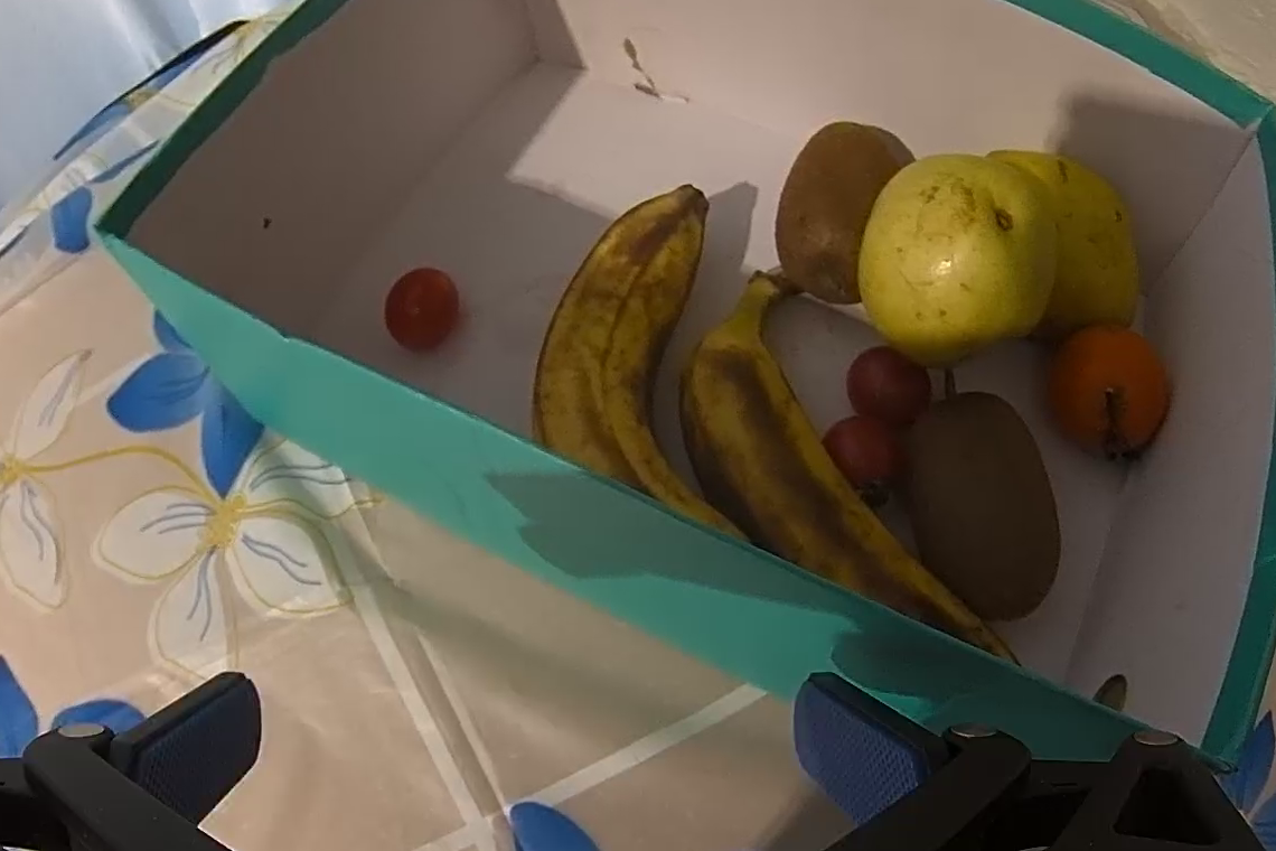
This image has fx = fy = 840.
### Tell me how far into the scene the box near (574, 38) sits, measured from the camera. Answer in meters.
about 0.319 meters

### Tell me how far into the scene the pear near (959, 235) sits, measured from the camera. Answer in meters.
about 0.185 meters

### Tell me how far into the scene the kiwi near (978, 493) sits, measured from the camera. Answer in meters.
about 0.208 meters

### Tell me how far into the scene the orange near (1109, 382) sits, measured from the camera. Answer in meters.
about 0.205 meters

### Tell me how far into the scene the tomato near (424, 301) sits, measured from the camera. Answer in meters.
about 0.273 meters

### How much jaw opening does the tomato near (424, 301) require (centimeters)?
about 2.8 centimeters

